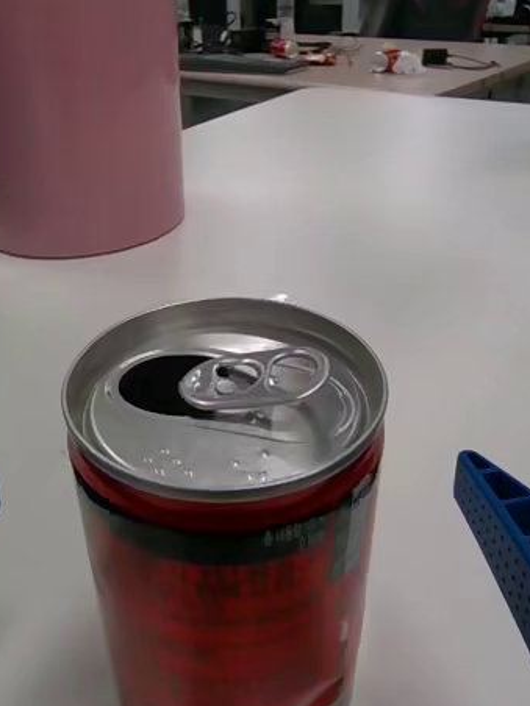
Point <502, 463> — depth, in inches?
Its depth is about 9.1 in.
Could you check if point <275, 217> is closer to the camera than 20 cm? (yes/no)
no
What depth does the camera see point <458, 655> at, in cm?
Close to 17.1 cm.
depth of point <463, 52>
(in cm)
Somewhere near 194.0 cm.
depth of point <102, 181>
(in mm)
That's 363 mm.
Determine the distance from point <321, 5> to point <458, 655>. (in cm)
Roughly 743.7 cm in a straight line.
